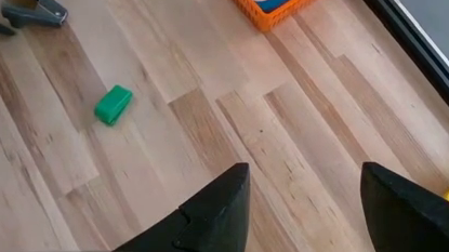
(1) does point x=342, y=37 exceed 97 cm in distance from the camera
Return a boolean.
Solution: False
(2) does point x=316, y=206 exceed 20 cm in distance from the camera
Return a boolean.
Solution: True
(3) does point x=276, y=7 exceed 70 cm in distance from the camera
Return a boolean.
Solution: False
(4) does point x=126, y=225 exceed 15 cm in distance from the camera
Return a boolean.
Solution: True
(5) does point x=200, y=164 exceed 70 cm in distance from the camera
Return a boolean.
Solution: False
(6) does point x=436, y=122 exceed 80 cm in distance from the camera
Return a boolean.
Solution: False
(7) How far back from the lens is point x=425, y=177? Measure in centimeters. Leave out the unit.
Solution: 35.7
